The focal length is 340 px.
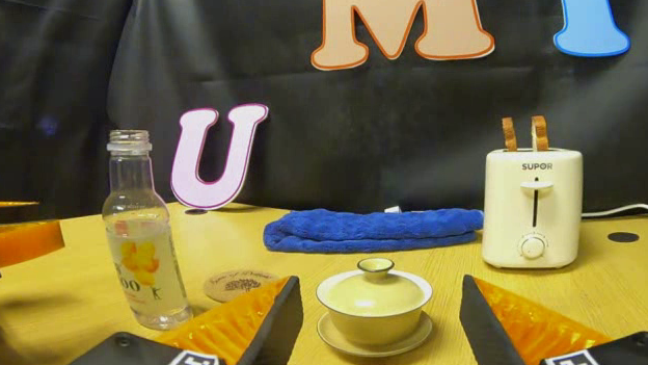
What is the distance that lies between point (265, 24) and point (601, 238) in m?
0.907

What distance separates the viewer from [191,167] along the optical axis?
34.97 inches

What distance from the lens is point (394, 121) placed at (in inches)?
26.56

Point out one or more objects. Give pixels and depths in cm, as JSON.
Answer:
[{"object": "bottle", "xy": [140, 239], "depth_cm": 25.6}, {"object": "folded blue cloth", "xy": [372, 227], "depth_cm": 53.7}, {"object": "round coaster", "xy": [239, 283], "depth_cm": 38.6}, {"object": "white toaster", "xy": [533, 207], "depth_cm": 34.1}, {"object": "teacup", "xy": [374, 303], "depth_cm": 23.2}]

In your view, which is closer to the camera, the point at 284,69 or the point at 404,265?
the point at 404,265

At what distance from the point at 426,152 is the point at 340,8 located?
412mm

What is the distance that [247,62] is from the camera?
0.807 meters

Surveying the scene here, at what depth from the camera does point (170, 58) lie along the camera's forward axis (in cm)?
94.8

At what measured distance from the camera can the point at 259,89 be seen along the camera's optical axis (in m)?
0.804

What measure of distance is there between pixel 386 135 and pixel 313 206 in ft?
0.903

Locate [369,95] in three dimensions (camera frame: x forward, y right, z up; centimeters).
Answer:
(68.0, 9.3, 20.9)

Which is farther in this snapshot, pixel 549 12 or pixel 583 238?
pixel 549 12

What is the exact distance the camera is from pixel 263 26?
764mm

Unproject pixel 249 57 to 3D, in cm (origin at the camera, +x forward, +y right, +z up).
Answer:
(80.2, -20.6, 35.7)

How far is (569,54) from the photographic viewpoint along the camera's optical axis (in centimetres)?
46.3

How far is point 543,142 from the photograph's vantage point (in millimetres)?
397

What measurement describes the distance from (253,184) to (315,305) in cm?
57.7

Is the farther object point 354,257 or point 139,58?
point 139,58
